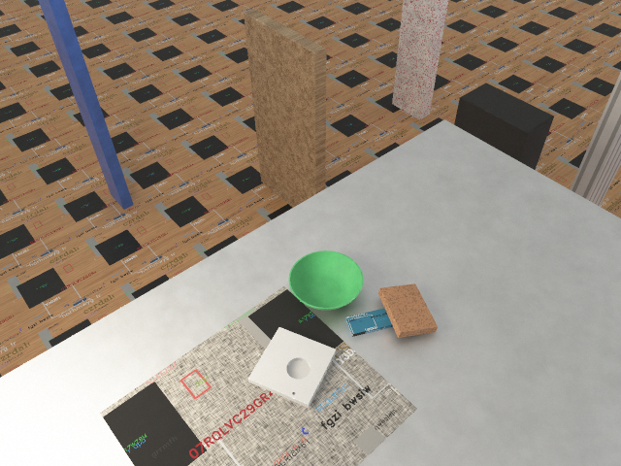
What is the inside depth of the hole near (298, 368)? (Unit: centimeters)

1.0 centimetres

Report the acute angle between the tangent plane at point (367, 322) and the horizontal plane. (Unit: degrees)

0 deg

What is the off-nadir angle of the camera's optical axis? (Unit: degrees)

44 deg

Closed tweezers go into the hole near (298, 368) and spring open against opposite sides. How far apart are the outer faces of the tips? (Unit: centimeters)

4.4 centimetres

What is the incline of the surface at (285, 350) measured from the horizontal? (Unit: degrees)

0 deg

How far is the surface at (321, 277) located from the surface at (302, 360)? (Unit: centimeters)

20.3 centimetres

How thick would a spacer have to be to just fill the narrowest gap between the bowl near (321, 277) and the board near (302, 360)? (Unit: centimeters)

5.8 centimetres

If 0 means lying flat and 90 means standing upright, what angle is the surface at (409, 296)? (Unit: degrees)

9 deg

